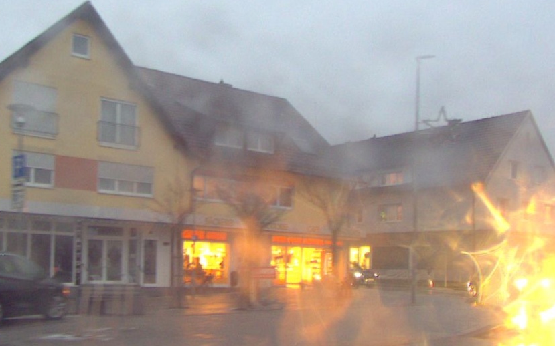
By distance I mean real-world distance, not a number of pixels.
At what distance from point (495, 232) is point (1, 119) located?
36.0 meters

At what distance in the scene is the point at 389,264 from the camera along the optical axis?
5182 centimetres

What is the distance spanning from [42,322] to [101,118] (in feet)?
64.0

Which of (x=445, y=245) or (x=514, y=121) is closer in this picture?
(x=445, y=245)

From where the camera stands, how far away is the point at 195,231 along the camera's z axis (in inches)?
1198

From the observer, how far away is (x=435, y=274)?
4918 cm

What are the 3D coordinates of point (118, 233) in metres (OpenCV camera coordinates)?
(-7.48, 2.68, 30.38)

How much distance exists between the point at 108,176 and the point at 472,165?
97.4 feet

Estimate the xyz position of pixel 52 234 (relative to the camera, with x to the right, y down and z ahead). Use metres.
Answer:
(-9.70, 2.48, 27.34)

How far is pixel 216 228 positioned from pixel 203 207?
1.34 metres

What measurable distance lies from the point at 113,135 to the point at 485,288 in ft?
61.5

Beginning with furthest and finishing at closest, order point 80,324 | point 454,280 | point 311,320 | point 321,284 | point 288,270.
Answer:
point 454,280 > point 288,270 > point 321,284 > point 311,320 > point 80,324

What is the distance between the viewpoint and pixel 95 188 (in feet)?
95.2

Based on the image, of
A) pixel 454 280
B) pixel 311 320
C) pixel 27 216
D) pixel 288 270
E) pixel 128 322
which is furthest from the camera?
pixel 454 280

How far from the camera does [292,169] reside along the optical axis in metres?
37.8

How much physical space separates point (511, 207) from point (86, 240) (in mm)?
33499

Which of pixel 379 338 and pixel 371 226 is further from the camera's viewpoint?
pixel 371 226

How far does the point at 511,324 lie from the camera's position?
15228mm

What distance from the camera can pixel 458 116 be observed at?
80.3ft

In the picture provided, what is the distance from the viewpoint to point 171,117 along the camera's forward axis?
103 feet

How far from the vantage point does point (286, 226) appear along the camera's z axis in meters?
35.4

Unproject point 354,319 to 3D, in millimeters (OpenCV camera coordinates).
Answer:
(1565, 2923, 13940)

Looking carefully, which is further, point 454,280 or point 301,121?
point 454,280
